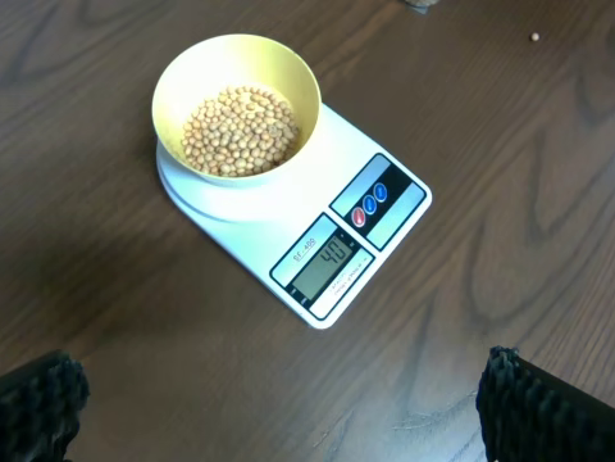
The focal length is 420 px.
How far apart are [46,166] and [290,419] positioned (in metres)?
0.30

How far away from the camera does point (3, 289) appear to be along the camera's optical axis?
1.044 feet

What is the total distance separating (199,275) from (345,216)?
0.13m

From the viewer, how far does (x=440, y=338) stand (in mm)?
331

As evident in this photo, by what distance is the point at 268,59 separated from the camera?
1.049ft

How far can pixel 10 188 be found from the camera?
0.35 meters

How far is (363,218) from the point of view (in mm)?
339

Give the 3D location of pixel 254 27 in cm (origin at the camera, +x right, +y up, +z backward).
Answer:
(-5.4, 20.6, -41.9)

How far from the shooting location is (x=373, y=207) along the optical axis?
0.34 metres

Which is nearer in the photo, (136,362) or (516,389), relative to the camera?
(516,389)

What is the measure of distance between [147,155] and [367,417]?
0.926ft

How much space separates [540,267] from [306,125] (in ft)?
0.75

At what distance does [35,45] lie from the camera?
396 mm

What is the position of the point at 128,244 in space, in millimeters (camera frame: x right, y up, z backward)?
(-149, -11, -337)

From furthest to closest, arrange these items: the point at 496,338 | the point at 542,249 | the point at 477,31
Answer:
1. the point at 477,31
2. the point at 542,249
3. the point at 496,338

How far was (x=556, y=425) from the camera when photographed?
0.242ft

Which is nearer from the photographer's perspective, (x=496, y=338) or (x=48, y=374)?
(x=48, y=374)

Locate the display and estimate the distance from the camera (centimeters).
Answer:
(332, 261), 32.6 centimeters
